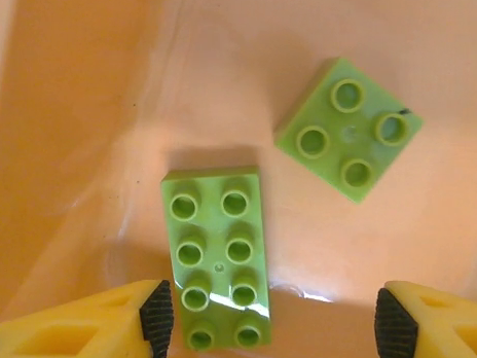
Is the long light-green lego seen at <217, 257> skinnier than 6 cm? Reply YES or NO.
YES
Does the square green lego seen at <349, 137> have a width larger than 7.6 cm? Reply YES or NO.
NO
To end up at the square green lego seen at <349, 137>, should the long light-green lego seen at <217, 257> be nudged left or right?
right
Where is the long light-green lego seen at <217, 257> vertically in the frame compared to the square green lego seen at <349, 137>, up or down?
down
